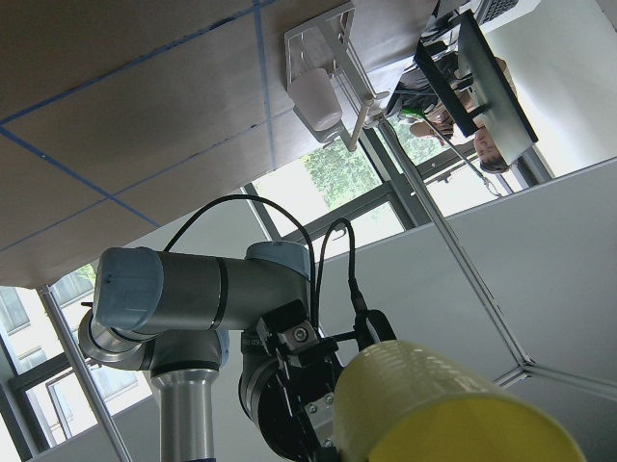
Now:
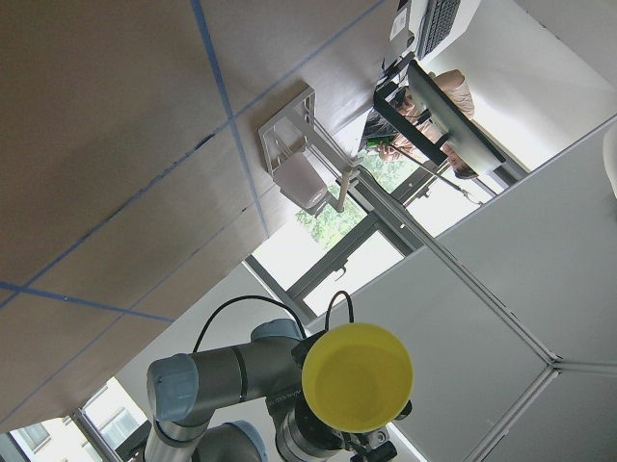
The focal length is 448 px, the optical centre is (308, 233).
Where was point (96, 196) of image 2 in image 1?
[91, 44]
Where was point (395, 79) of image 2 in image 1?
[446, 38]
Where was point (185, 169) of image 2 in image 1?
[195, 50]
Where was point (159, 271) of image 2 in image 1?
[151, 164]
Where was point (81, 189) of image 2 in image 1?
[75, 27]
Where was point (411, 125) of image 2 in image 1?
[449, 88]
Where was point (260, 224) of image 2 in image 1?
[268, 151]
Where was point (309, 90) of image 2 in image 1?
[349, 5]
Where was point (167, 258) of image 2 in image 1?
[161, 151]
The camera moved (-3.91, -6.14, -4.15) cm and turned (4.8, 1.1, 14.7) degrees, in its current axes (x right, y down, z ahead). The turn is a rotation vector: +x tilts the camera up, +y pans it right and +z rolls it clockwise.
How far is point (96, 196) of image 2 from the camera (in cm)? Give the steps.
Match in image 1: (91, 44)
Lens distortion: small
With the camera's turn undone = (91, 44) rotated by (-4.8, -1.1, -14.7) degrees = (50, 145)
Disparity in y = 145 - 196 = -51 px
Pixels from centre = 145 - 233 = -88 px
Depth = (focal length * move down - pixels from centre * move ahead) / disparity = (448 * (-6.14) - (-88) * (-4.15)) / (-51) = (-2750.72 - 365.2) / (-51) = -3115.92 / (-51) = 61.1 cm
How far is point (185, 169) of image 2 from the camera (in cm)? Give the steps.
Match in image 1: (195, 50)
Lens distortion: small
With the camera's turn undone = (195, 50) rotated by (-4.8, -1.1, -14.7) degrees = (152, 126)
Disparity in y = 126 - 169 = -43 px
Pixels from centre = 126 - 233 = -107 px
Depth = (focal length * move down - pixels from centre * move ahead) / disparity = (448 * (-6.14) - (-107) * (-4.15)) / (-43) = (-2750.72 - 444.05) / (-43) = -3194.77 / (-43) = 74.3 cm
